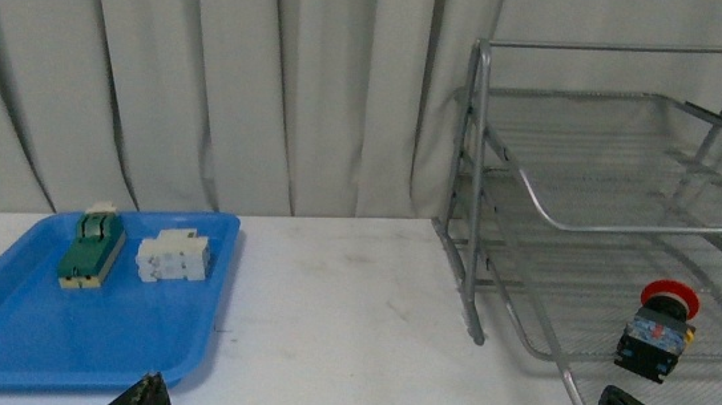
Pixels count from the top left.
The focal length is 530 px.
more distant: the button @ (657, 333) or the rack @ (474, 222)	rack
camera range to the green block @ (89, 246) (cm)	63.0
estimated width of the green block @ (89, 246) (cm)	5.5
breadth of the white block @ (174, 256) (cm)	8.1
